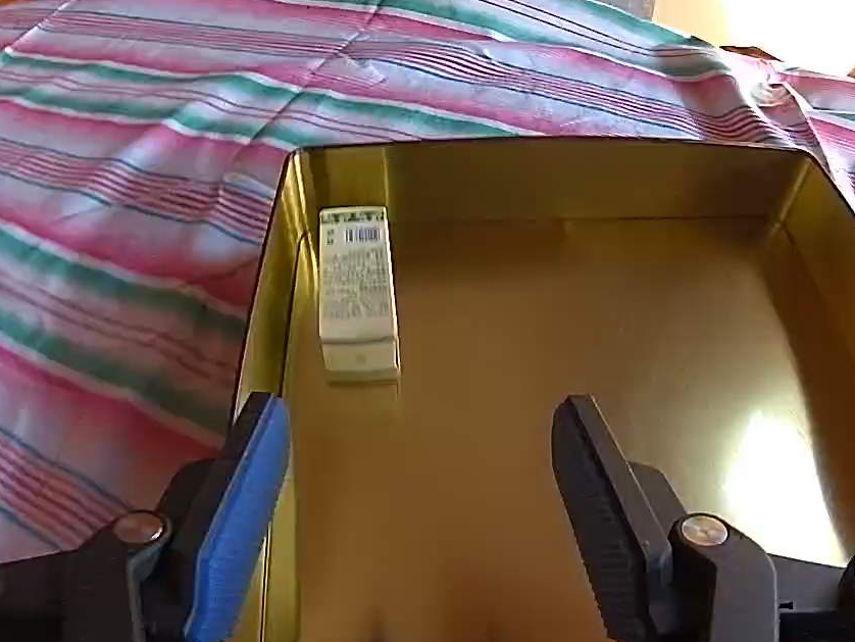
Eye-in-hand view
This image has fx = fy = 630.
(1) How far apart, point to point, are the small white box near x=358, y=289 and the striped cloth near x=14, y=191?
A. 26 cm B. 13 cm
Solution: A
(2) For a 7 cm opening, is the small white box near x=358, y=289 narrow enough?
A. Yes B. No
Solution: A
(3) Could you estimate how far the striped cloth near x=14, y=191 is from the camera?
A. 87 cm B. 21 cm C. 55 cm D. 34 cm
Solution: D
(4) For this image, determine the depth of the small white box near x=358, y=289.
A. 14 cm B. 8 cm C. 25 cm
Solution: C
